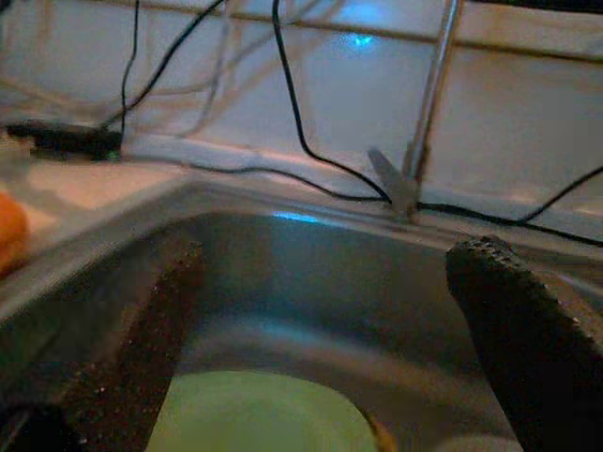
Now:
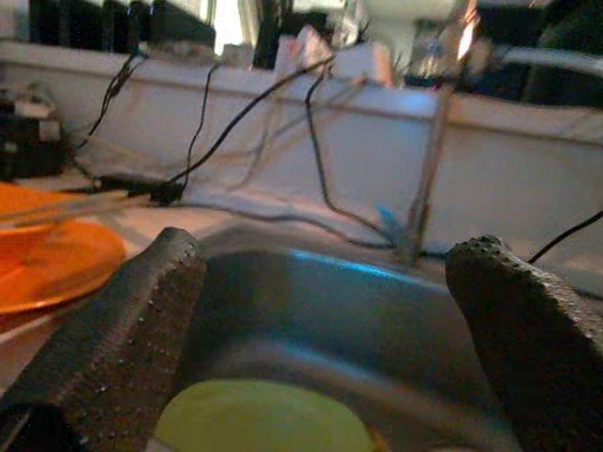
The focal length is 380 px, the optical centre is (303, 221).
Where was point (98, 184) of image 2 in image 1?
[6, 135]
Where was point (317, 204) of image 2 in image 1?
[292, 151]
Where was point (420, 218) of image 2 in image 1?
[421, 164]
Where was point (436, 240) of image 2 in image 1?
[437, 190]
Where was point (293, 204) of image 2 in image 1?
[261, 152]
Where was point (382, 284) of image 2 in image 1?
[376, 247]
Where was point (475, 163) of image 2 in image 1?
[485, 93]
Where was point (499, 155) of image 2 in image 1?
[516, 82]
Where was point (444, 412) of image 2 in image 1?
[449, 387]
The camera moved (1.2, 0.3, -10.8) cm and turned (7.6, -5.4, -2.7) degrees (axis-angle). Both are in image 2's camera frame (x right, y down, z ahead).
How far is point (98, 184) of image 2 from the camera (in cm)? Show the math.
Match in image 1: (6, 135)
Lens distortion: small
With the camera's turn undone = (6, 135) rotated by (-7.6, 5.4, 2.7) degrees = (68, 179)
Disparity in x = 68 − 98 = -30 px
Pixels from centre = 68 − 303 = -235 px
Depth = (focal length × move right − pixels from centre × move ahead) ÷ disparity = (380 × 1.2 − (-235) × (-10.8)) ÷ (-30) = (456 − 2538) ÷ (-30) = -2082 ÷ (-30) = 69.4 cm
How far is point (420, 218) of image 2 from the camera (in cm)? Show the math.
Match in image 1: (421, 164)
Lens distortion: small
With the camera's turn undone = (421, 164) rotated by (-7.6, 5.4, 2.7) degrees = (462, 220)
Disparity in x = 462 − 420 = 42 px
Pixels from centre = 462 − 303 = 159 px
Depth = (focal length × move right − pixels from centre × move ahead) ÷ disparity = (380 × 1.2 − 159 × (-10.8)) ÷ 42 = (456 − (-1717.2)) ÷ 42 = 2173.2 ÷ 42 = 51.7 cm
